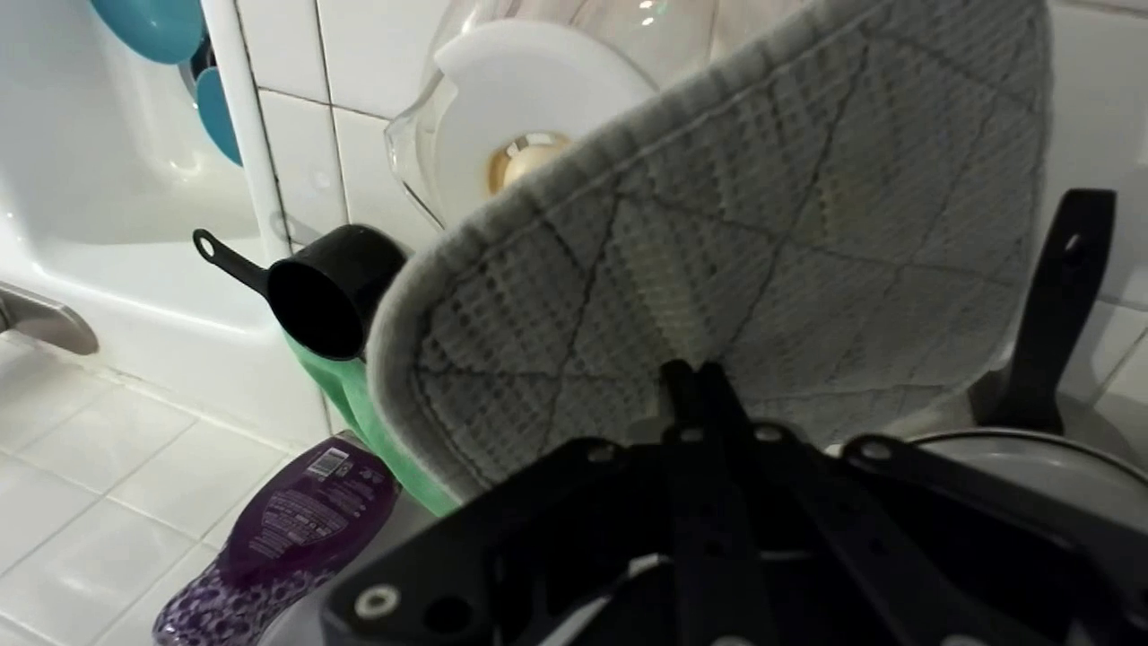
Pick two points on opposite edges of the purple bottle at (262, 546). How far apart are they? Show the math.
Real size ≈ 7.9 cm
Opposite edges: (236, 520), (309, 592)
Size in the image = √((309 - 236)² + (592 - 520)²) = 103 px
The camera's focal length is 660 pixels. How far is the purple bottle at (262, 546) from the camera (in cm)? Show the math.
Depth = focal length × real size / size in the image = 660 × 7.9 / 103 = 50.6 cm
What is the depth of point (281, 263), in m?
0.413
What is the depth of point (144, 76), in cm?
72.1
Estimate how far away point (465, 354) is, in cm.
13.4
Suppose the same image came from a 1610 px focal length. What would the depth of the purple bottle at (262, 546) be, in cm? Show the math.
Depth = focal length × real size / size in the image = 1610 × 7.9 / 103 = 123.5 cm
